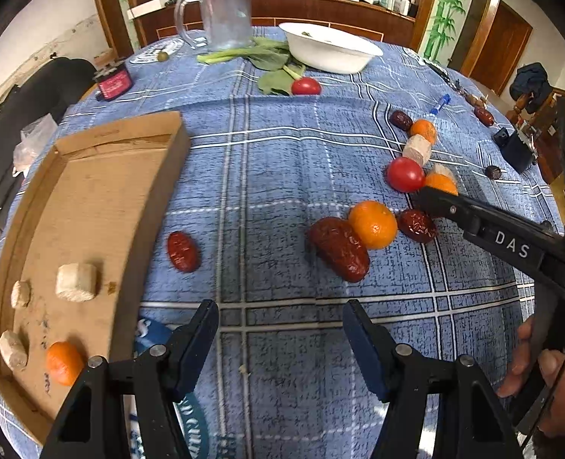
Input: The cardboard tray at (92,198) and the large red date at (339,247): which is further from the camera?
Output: The cardboard tray.
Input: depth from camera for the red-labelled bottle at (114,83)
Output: 24.0 cm.
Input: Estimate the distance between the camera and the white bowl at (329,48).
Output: 22.2 cm.
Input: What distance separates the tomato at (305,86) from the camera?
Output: 21.6 cm.
